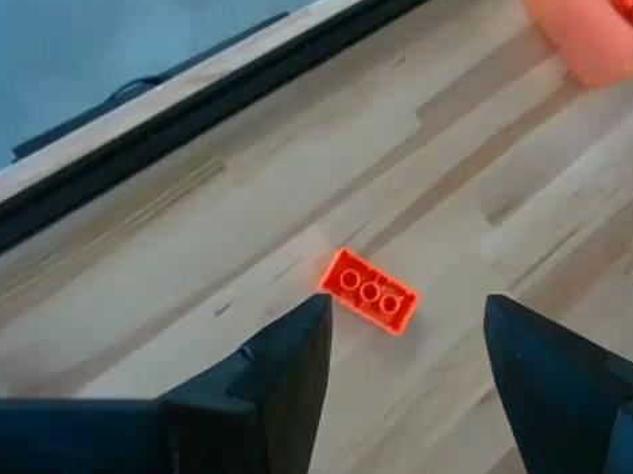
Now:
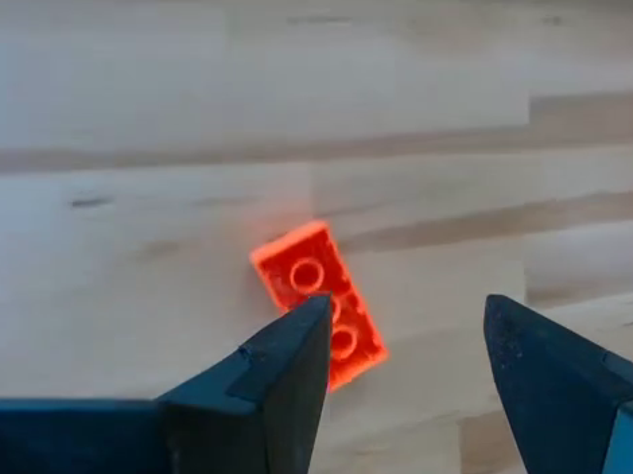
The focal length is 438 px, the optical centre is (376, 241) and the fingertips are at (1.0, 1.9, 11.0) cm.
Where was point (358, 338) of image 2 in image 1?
[399, 298]
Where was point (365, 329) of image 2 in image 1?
[399, 288]
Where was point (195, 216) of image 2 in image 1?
[277, 284]
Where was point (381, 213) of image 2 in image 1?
[373, 223]
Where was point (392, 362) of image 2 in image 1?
[429, 303]
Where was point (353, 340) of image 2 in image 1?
[396, 300]
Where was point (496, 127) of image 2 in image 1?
[406, 138]
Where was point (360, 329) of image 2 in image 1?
[397, 292]
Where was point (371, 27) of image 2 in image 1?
[309, 134]
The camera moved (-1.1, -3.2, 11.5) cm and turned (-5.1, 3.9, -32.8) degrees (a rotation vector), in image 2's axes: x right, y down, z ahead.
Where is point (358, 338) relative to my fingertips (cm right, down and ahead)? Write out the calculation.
Match in image 1: (399, 298)
Lens distortion: small
Without the rotation = (399, 298) rotated by (5.1, -3.9, 32.8) degrees = (347, 256)
Parallax in y = 256 - 338 = -82 px
Pixels from centre = 256 - 241 = 15 px
Depth = (focal length * move down - pixels from centre * move ahead) / parallax = (438 * (-3.2) - 15 * 11.5) / (-82) = (-1401.6 - 172.5) / (-82) = -1574.1 / (-82) = 19.2 cm
Right of the camera = (x - centre x) * depth / focal length = (358 - 376) * 19.2 / 438 = -0.8 cm
Down from the camera = (y - centre y) * depth / focal length = (338 - 241) * 19.2 / 438 = 4.3 cm
From the fingertips = (right, down, depth) - fingertips = (-0.8, 4.3, 19.2) - (1.0, 1.9, 11.0) = (-1.8, 2.4, 8.2) cm
If I closed now, would that point be between the fingertips? no
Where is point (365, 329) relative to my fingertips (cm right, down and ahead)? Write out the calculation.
Match in image 1: (399, 288)
Lens distortion: small
Without the rotation = (399, 288) rotated by (5.1, -3.9, 32.8) degrees = (353, 248)
Parallax in y = 248 - 329 = -81 px
Pixels from centre = 248 - 241 = 7 px
Depth = (focal length * move down - pixels from centre * move ahead) / parallax = (438 * (-3.2) - 7 * 11.5) / (-81) = (-1401.6 - 80.5) / (-81) = -1482.1 / (-81) = 18.3 cm
Right of the camera = (x - centre x) * depth / focal length = (365 - 376) * 18.3 / 438 = -0.5 cm
Down from the camera = (y - centre y) * depth / focal length = (329 - 241) * 18.3 / 438 = 3.7 cm
From the fingertips = (right, down, depth) - fingertips = (-0.5, 3.7, 18.3) - (1.0, 1.9, 11.0) = (-1.5, 1.8, 7.3) cm
If I closed now, would that point be between the fingertips? no
